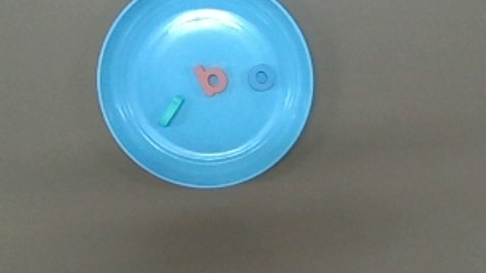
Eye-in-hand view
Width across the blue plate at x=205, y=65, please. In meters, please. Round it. Roughly 0.20 meters.
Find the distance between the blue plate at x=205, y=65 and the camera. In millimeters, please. Roughly 581 millimeters.
